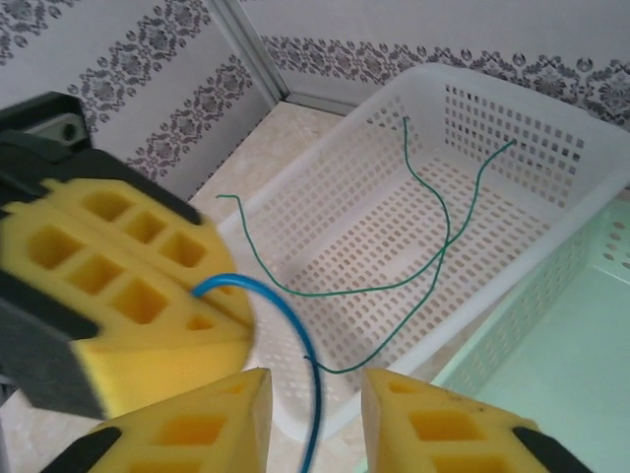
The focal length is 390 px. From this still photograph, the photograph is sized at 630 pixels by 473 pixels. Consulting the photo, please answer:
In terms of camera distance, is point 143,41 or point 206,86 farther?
point 206,86

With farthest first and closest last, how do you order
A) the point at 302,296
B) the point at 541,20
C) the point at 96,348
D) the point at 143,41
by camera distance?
1. the point at 143,41
2. the point at 302,296
3. the point at 541,20
4. the point at 96,348

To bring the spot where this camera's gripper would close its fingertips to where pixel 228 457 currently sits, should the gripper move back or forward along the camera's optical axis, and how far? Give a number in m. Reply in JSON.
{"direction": "back", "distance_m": 0.036}

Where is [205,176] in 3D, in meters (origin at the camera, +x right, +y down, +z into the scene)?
(-0.217, -0.126, 0.764)

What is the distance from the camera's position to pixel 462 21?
1.308 feet

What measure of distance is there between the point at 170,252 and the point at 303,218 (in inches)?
14.49

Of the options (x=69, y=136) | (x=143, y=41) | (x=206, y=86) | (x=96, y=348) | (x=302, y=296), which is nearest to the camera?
(x=96, y=348)

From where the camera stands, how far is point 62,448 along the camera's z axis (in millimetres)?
508

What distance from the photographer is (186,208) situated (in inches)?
4.52

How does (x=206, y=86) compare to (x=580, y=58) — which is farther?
(x=206, y=86)

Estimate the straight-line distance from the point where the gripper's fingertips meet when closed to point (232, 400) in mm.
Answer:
26

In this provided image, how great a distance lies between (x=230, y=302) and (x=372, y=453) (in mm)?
49

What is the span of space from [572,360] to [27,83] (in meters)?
0.719

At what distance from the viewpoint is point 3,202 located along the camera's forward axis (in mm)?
95

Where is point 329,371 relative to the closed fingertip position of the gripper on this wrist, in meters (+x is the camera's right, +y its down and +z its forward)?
(0.014, 0.099, 0.307)

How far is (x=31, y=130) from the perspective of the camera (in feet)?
0.412

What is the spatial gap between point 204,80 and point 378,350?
56.2 centimetres

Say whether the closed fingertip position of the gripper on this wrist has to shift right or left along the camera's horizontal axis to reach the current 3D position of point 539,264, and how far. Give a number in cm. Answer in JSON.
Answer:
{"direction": "right", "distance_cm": 16.8}

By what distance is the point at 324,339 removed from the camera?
0.422 m

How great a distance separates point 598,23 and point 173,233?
38.9 centimetres

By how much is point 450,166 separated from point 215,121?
46.1 centimetres

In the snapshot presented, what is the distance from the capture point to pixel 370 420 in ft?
0.265

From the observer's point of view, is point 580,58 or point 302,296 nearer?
point 580,58

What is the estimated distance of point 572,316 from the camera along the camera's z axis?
33.2 cm

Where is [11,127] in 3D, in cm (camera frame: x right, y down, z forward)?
(-9.6, -3.6, 12.1)

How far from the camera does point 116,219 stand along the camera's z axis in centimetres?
10.1

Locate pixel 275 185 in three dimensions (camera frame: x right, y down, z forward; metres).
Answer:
(-0.046, -0.062, 0.441)
